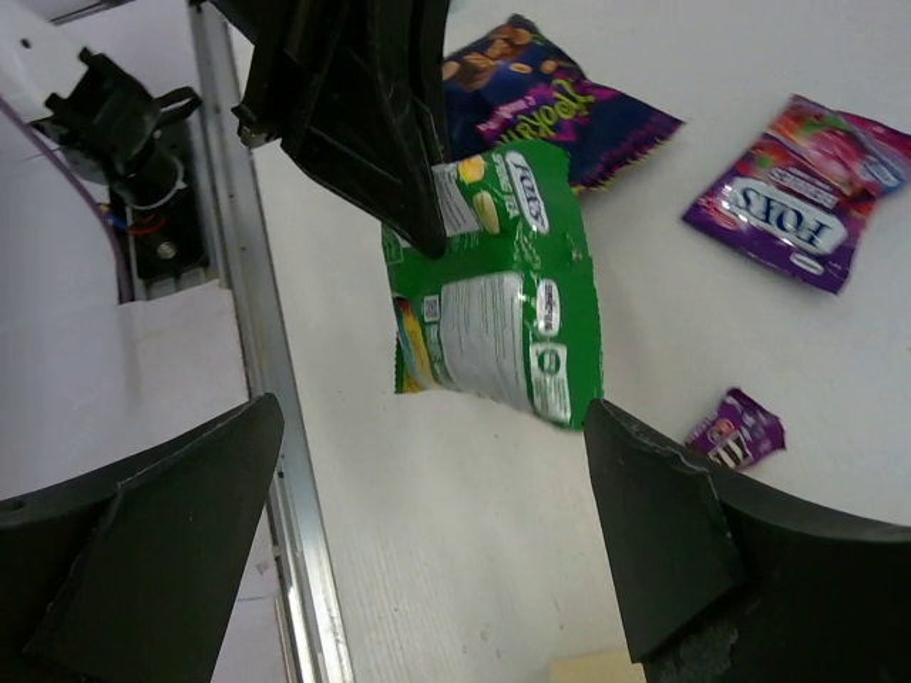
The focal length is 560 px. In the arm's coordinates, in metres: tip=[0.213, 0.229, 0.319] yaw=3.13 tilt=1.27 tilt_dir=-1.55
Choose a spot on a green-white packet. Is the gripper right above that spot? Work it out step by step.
Green-white packet: pixel (498, 316)
Going straight down, the gripper lands at: (484, 518)
Offset right in the image: about 0.017 m
Offset up in the image: about 0.057 m
Image right, in the arm's axes = (cos(yaw), sin(yaw)) = (cos(3.13), sin(3.13)) = (-1.000, 0.012)
Image up, in the arm's axes = (-sin(yaw), cos(yaw)) = (-0.012, -1.000)
Move = offset right * image right + offset up * image up = 0.017 * (-1.000, 0.012) + 0.057 * (-0.012, -1.000) = (-0.018, -0.057) m
New position = tip + move = (0.213, 0.229) + (-0.018, -0.057) = (0.195, 0.172) m
Length of the move = sqrt((-0.018)^2 + (-0.057)^2) = 0.060 m
Lined up (within 0.02 m)? 0.060 >= 0.02, so no
